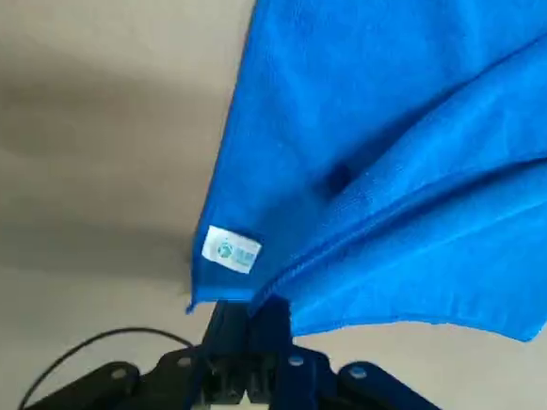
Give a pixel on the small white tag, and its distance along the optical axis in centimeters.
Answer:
(233,249), 23.0 centimeters

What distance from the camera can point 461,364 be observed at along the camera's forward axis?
373 millimetres

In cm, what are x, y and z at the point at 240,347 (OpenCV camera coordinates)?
(-1.0, 4.4, 11.2)

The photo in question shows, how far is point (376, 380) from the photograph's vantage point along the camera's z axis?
0.10 m

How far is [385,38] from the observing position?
0.661 ft

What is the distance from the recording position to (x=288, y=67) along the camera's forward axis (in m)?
0.19

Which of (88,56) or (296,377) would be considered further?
(88,56)

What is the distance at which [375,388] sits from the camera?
0.09 meters

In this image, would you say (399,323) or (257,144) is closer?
(257,144)

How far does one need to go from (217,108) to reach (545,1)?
0.21 meters

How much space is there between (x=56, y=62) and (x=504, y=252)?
0.34 m

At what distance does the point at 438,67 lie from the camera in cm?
21.7

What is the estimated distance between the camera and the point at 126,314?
23.5 cm

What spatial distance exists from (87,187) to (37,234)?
39 millimetres

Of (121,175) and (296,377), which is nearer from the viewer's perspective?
(296,377)

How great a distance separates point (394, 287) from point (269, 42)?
19.8cm

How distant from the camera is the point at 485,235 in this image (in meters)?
0.28

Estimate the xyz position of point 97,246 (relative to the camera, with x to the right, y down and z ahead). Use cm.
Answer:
(-10.2, 2.4, 21.0)
